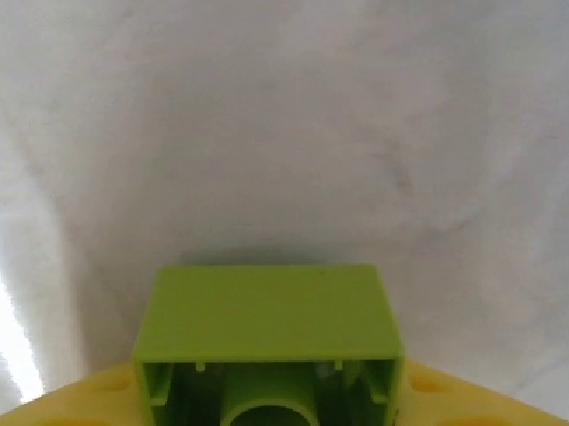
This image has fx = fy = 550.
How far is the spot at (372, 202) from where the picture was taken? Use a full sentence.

The spot at (372, 202) sits 86 mm from the camera.

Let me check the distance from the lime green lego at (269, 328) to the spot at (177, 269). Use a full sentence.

A straight line from the lime green lego at (269, 328) to the spot at (177, 269) would be 18 mm long.

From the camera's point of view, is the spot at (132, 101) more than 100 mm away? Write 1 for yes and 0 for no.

0

